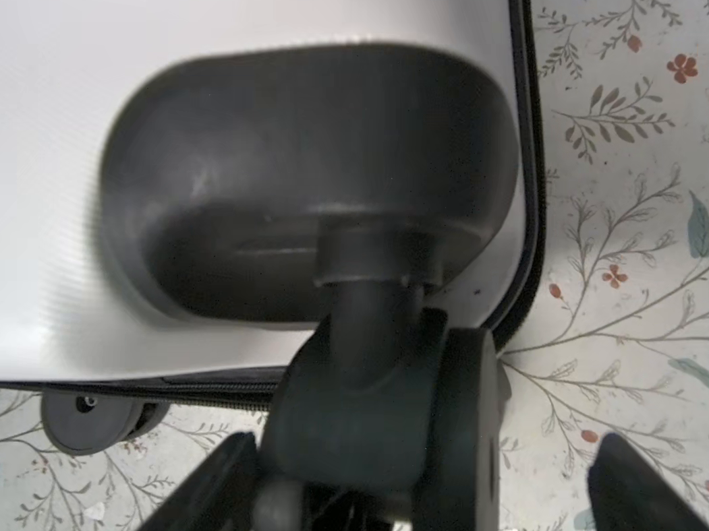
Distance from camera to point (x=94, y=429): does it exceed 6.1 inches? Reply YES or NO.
YES
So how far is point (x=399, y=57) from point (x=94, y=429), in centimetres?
About 30.9 centimetres.
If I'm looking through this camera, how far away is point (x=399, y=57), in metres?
Point (x=399, y=57) sits about 0.073 metres away.
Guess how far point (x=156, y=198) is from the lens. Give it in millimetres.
Looks like 87 millimetres.
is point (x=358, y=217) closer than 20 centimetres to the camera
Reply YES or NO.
YES
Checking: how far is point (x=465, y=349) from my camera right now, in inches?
Around 3.6 inches.
